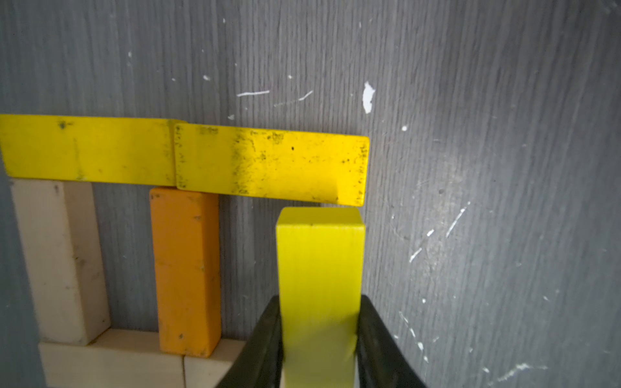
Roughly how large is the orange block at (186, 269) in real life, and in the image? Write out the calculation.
True span ≈ 8.5 cm
Edge pixels: (183, 190), (190, 355)
Span in pixels = sqrt((190 - 183)^2 + (355 - 190)^2) = 165 px
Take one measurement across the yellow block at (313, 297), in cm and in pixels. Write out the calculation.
True span ≈ 2.9 cm
Edge pixels: (279, 297), (360, 297)
Span in pixels = 360 - 279 = 81 px
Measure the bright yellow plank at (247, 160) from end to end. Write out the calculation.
True span ≈ 8.8 cm
Edge pixels: (175, 154), (366, 171)
Span in pixels = sqrt((366 - 175)^2 + (171 - 154)^2) = 192 px
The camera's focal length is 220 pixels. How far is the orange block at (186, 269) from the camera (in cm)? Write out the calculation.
Depth = focal length * true span / span in pixels = 220 * 8.5 / 165 = 11.3 cm
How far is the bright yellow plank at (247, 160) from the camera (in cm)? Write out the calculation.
Depth = focal length * true span / span in pixels = 220 * 8.8 / 192 = 10.1 cm
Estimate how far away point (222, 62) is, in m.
0.106
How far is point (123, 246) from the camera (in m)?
0.126
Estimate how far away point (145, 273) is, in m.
0.128
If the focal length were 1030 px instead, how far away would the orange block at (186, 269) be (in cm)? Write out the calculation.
Depth = focal length * true span / span in pixels = 1030 * 8.5 / 165 = 53.1 cm
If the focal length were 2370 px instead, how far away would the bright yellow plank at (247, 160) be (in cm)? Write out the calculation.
Depth = focal length * true span / span in pixels = 2370 * 8.8 / 192 = 108.6 cm
